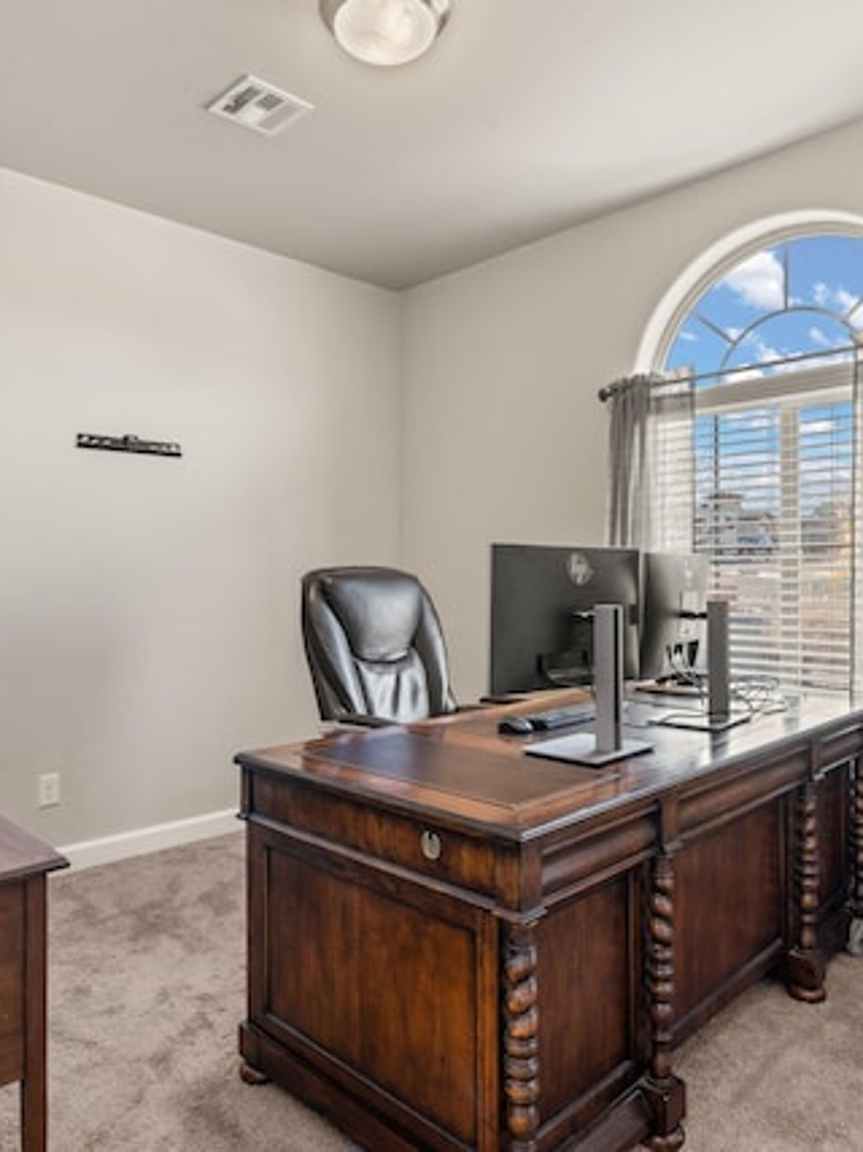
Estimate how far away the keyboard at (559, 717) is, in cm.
229.8
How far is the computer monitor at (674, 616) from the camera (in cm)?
224.2
